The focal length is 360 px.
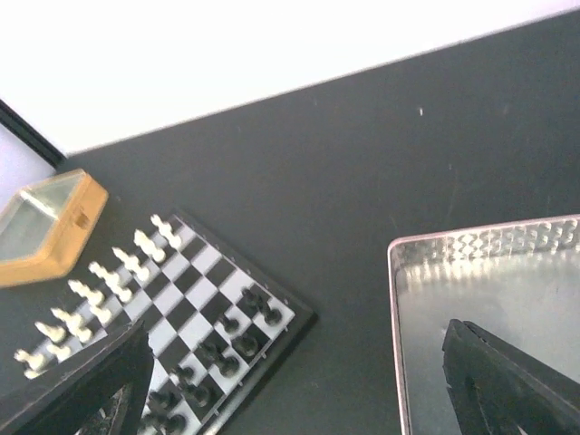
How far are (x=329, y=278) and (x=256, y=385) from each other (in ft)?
0.411

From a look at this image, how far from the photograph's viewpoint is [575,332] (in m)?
0.262

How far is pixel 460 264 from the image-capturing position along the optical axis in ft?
1.062

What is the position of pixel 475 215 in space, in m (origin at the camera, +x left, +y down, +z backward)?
(-0.189, -0.003, -0.353)

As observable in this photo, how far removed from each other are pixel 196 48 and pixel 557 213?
593 mm

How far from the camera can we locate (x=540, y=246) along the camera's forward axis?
299mm

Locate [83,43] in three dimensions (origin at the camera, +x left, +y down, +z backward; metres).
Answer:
(0.371, -0.322, -0.643)

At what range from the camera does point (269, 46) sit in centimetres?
61.3

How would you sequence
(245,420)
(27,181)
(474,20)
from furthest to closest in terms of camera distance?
1. (27,181)
2. (474,20)
3. (245,420)

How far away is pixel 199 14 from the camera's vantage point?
0.581 m

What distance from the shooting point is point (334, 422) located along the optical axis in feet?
0.942

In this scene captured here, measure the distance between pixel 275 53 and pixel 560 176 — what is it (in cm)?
47.2

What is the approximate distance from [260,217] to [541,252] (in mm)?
302

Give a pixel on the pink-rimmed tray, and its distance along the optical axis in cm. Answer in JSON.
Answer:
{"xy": [490, 290], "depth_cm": 30.2}

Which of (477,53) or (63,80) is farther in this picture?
(63,80)

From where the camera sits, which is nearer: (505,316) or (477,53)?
(505,316)

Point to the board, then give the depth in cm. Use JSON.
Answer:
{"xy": [186, 304], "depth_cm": 40.0}

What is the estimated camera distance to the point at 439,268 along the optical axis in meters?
0.329

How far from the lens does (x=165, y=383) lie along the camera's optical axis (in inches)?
13.73
